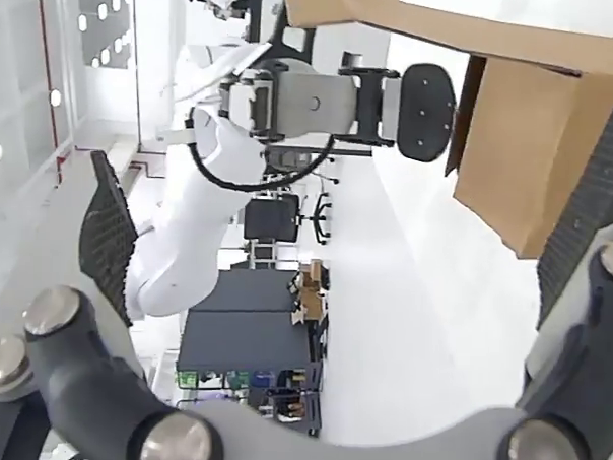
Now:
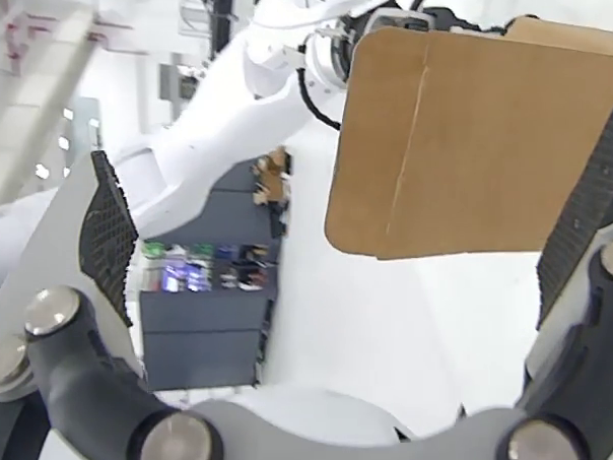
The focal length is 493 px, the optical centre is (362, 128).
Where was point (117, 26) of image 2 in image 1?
[157, 154]
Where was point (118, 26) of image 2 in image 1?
[158, 154]
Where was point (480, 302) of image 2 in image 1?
[503, 344]
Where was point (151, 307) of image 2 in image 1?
hidden
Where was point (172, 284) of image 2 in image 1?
hidden
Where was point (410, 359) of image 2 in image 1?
out of view
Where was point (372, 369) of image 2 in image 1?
out of view
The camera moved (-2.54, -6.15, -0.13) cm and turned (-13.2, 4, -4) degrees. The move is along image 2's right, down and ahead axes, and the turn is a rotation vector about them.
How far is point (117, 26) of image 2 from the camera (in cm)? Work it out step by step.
Match in image 1: (157, 154)
Lens distortion: small
Without the rotation = (157, 154) rotated by (13.2, -4, 4) degrees = (114, 22)
Parallax in y = 22 - 26 = -4 px, too small to triangulate
Depth by eye ≈ 588.0 cm
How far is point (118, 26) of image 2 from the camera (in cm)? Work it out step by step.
Match in image 1: (158, 154)
Lens distortion: small
Without the rotation = (158, 154) rotated by (13.2, -4, 4) degrees = (115, 22)
Parallax in y = 22 - 26 = -4 px, too small to triangulate
Depth by eye ≈ 588.0 cm
